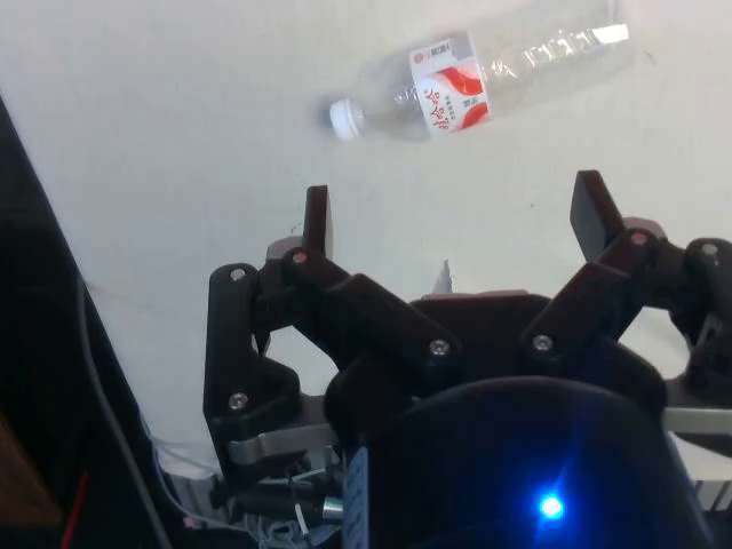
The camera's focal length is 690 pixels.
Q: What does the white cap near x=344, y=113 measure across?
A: 2.4 cm
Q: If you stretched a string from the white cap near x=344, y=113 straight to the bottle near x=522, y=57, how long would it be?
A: 15.0 cm
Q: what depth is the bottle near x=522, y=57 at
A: 56.1 cm
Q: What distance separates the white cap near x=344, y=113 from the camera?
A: 54.5 cm
